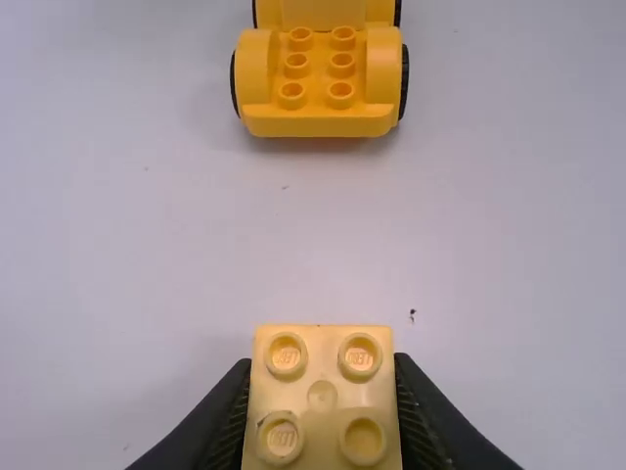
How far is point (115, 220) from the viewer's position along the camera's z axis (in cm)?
13.1

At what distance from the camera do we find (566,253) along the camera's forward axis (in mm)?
117

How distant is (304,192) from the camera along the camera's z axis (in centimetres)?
13.3

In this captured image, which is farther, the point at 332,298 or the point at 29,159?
the point at 29,159

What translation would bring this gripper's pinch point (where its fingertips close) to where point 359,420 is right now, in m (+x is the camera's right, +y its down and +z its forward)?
(0.007, 0.003, -0.017)

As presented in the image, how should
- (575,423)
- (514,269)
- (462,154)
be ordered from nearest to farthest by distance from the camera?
(575,423) < (514,269) < (462,154)

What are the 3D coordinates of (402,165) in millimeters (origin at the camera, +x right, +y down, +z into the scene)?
(29, -26, 137)

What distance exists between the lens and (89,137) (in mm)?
152

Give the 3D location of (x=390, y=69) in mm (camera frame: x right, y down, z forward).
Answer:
(22, -54, 120)

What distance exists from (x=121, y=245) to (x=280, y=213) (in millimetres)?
53

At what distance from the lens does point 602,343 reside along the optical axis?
103 millimetres

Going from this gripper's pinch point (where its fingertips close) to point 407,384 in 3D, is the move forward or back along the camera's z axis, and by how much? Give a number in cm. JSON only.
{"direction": "back", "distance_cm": 1.9}

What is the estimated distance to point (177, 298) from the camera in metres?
0.115

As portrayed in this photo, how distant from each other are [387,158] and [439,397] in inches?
3.56

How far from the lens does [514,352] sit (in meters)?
0.103

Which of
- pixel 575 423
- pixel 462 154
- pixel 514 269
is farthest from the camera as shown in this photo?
pixel 462 154

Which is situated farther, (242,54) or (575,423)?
(242,54)

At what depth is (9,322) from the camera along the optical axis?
11.4 centimetres

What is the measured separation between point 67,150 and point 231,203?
7.4 centimetres

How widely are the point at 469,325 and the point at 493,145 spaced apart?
7.1cm

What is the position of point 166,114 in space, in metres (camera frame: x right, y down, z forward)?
(-0.064, -0.051, 0.157)

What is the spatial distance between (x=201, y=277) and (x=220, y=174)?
4.1 cm

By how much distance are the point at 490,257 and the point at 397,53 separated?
70 millimetres

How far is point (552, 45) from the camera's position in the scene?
0.168 metres

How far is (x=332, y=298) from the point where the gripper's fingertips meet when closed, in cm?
2.5

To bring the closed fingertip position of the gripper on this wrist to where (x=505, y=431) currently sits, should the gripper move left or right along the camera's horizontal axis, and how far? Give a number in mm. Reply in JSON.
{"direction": "right", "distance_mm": 45}
